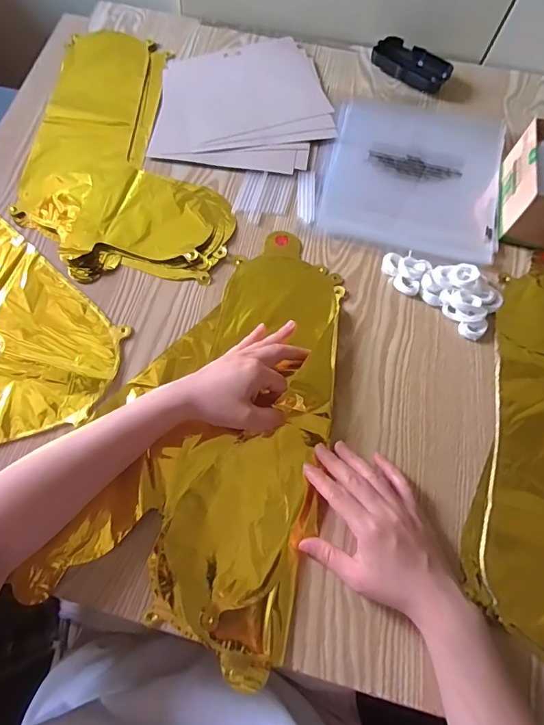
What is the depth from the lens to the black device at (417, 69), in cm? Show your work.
Opposite edges: (374, 46), (445, 83)
Actual size parallel to the image plane ≈ 11.2 cm
Apparent size = √((445 - 374)² + (83 - 46)²) = 80 px
Focal length ≈ 430 px
Depth = focal length · actual size / apparent size = 430 · 11.2 / 80 = 60.2 cm
